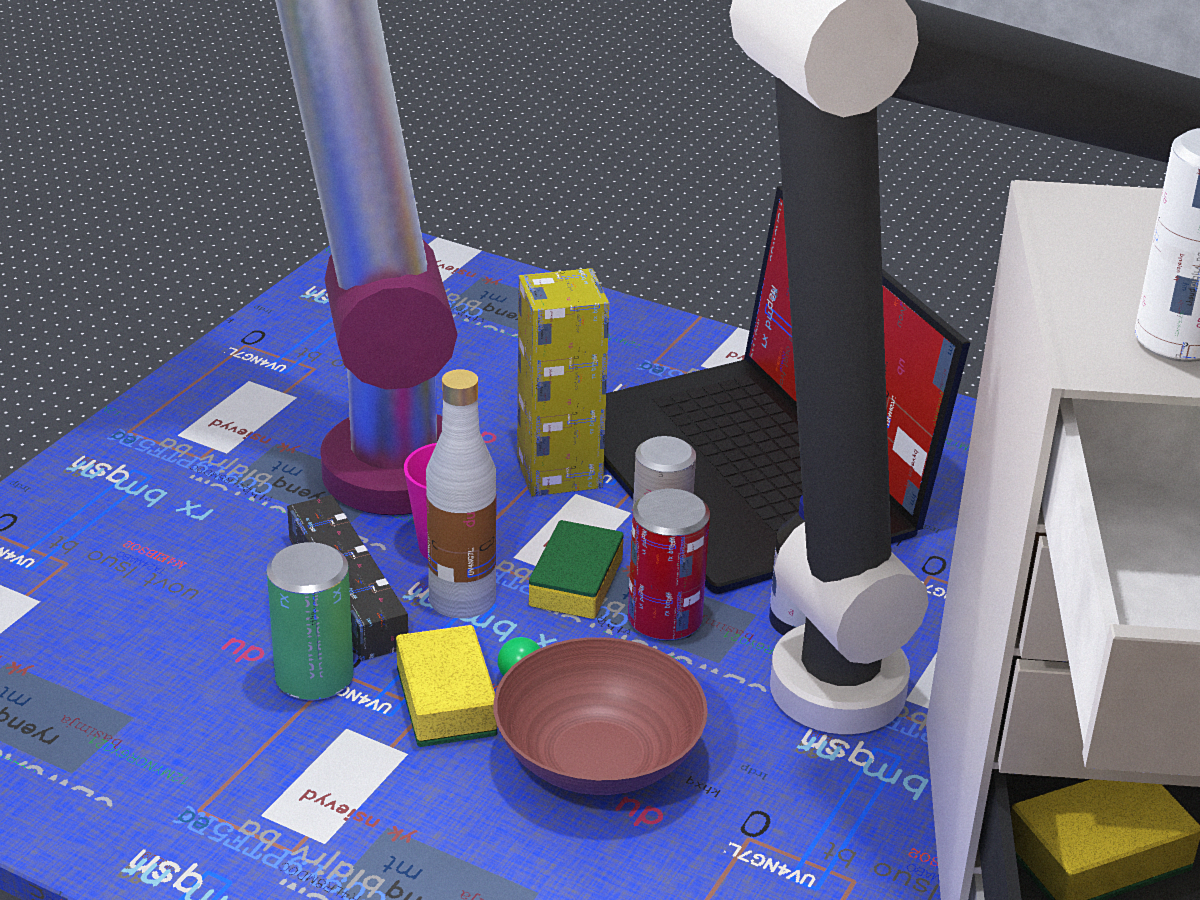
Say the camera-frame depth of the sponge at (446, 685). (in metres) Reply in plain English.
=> Approximately 1.70 m.
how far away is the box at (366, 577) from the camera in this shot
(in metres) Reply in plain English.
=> 1.81 m from the camera.
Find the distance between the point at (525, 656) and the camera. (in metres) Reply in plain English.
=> Depth: 1.71 m.
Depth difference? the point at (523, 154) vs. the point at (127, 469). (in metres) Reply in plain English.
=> The point at (523, 154) is 2.20 m farther back.
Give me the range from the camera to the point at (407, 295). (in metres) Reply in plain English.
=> Somewhere near 1.83 m.
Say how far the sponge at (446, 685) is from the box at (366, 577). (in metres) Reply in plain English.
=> Roughly 0.16 m.
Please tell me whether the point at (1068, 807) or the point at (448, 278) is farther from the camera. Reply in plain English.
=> That's the point at (448, 278).
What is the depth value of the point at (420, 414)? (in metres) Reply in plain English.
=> Approximately 1.93 m.
